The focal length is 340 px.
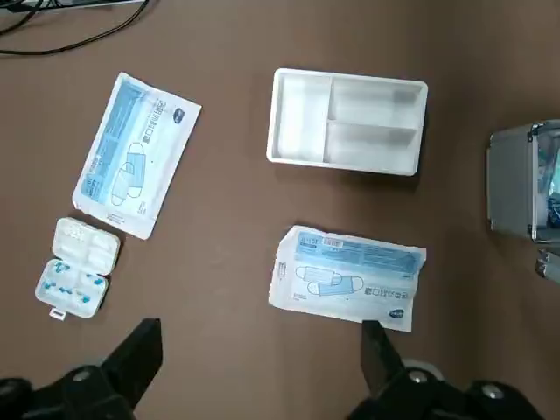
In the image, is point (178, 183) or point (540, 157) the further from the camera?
point (178, 183)

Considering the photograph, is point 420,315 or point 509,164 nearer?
point 509,164

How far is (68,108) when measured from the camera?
0.571 m

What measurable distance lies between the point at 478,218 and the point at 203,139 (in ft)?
1.552

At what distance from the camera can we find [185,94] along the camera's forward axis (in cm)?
56.1

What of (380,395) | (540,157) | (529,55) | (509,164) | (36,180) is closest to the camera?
(380,395)

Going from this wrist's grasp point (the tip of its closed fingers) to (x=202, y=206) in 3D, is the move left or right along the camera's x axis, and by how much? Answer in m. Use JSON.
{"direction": "left", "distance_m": 0.125}

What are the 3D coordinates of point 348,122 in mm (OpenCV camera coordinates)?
(108, -148, 545)

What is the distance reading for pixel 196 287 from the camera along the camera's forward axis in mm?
585

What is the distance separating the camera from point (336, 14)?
0.541 m

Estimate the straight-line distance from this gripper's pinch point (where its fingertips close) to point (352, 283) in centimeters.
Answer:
42.6

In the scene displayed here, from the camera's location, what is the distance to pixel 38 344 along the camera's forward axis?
1.986ft

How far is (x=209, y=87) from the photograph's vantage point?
1.832 ft

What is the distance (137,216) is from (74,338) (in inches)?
9.99

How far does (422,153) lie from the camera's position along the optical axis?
55.2 centimetres

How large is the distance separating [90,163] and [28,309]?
0.290m

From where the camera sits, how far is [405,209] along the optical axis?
560 mm

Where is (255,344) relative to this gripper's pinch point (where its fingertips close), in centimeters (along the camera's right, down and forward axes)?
(-3.8, 17.4, 43.2)

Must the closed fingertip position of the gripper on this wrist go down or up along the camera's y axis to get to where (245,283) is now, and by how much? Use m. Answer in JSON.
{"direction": "down", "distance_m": 0.067}

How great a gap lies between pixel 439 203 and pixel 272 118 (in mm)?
306

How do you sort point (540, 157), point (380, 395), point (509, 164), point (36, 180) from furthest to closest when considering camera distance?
1. point (36, 180)
2. point (509, 164)
3. point (540, 157)
4. point (380, 395)

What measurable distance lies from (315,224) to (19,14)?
604mm

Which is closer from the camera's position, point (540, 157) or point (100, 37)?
point (540, 157)

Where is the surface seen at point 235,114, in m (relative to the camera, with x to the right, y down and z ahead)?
(-0.075, -0.166, 0.560)

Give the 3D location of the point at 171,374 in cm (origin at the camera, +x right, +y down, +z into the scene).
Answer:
(-19.5, 28.3, 60.0)

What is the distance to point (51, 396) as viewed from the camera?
0.094m

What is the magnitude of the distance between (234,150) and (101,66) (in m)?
0.264
